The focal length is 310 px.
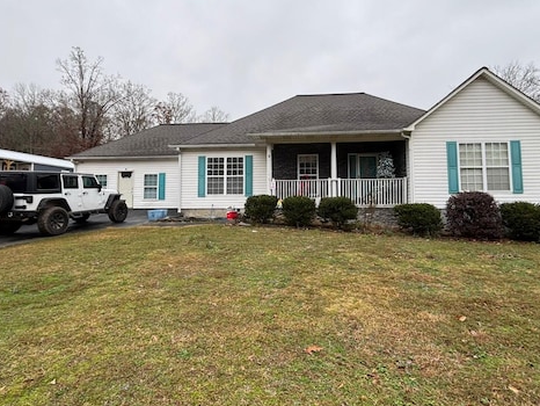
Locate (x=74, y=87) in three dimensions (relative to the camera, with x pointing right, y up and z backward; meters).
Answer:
(-18.70, 11.20, -29.78)

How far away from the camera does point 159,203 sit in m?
16.8

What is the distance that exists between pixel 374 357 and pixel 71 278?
16.9 feet

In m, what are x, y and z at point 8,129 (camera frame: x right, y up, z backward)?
(-27.58, 7.93, -33.36)

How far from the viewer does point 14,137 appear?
3304 centimetres

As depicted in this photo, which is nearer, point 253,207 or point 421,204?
point 421,204

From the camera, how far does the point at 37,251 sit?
26.0ft

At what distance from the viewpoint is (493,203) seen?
9.13 m

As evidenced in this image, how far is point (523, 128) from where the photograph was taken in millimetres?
10192

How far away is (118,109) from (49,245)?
91.1ft

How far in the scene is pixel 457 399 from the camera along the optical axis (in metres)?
2.30

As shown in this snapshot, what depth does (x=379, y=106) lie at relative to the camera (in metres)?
14.2

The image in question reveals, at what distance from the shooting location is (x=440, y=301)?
169 inches

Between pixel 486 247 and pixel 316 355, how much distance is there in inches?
287

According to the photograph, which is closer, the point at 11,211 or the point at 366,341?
the point at 366,341

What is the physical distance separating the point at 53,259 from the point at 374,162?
11.6 meters

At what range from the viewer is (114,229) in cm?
1131

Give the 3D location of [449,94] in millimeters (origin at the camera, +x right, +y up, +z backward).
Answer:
(6436, 3905, -10520)

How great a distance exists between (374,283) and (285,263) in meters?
1.86

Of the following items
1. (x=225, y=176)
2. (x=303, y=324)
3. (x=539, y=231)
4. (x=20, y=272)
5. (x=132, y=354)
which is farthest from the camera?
(x=225, y=176)

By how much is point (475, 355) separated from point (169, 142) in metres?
17.5

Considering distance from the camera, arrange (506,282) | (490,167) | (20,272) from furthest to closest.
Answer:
(490,167) > (20,272) > (506,282)

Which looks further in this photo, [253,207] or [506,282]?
[253,207]
